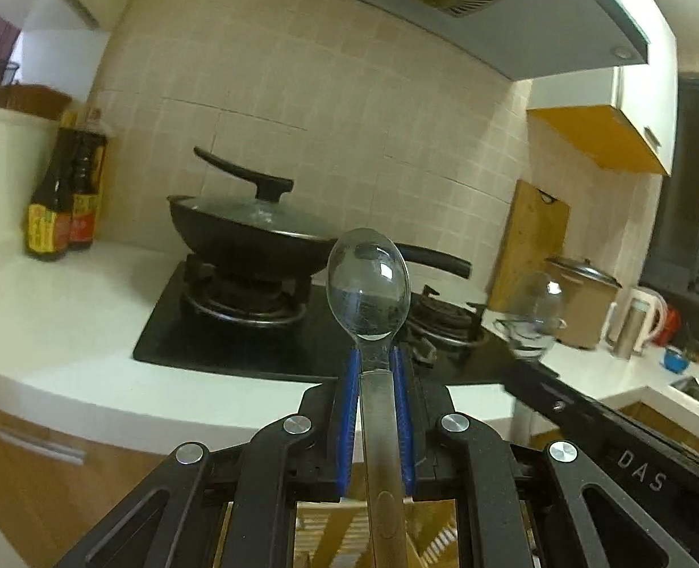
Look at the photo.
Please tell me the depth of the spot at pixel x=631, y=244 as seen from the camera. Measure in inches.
Approx. 42.9 inches

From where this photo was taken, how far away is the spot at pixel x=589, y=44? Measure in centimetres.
Approx. 54.2 centimetres

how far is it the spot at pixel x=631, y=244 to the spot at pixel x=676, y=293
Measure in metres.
Approx. 0.346 metres

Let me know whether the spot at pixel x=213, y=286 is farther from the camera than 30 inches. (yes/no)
No

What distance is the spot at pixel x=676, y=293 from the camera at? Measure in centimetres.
Approx. 102.9 centimetres

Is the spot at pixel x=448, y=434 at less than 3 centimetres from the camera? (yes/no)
No

